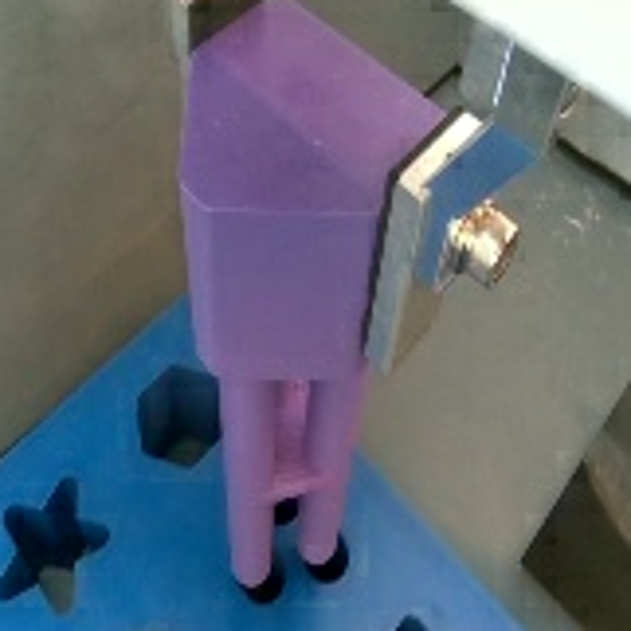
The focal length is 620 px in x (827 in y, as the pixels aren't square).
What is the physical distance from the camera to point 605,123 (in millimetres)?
441

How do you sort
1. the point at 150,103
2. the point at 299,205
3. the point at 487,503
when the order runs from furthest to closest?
the point at 150,103
the point at 487,503
the point at 299,205

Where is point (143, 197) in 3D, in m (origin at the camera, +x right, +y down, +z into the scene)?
(-0.099, -0.050, 0.346)

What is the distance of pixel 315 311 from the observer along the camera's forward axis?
0.15 meters

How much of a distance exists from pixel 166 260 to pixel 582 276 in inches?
10.19

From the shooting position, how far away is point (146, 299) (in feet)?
1.14

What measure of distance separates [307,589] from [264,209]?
0.470ft

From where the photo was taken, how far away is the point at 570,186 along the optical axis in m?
0.45

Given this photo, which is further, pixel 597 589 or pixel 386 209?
pixel 597 589

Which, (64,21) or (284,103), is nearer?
(284,103)

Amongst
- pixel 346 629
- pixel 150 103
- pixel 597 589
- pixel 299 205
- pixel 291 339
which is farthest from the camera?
pixel 150 103

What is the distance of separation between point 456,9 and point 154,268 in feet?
0.96

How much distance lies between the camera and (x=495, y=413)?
34.7 centimetres

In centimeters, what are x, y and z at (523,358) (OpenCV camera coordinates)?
(12.0, 1.9, 36.7)

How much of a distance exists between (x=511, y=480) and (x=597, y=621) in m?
0.07

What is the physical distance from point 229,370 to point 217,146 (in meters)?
0.04

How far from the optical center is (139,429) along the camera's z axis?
0.898ft

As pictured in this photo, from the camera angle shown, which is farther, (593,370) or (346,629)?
(593,370)

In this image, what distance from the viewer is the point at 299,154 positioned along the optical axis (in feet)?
0.47

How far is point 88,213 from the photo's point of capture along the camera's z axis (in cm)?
32.8

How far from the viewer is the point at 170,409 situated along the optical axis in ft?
0.99

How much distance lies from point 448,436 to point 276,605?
5.48 inches

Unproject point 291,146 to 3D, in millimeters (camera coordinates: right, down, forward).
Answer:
(-6, -29, 143)
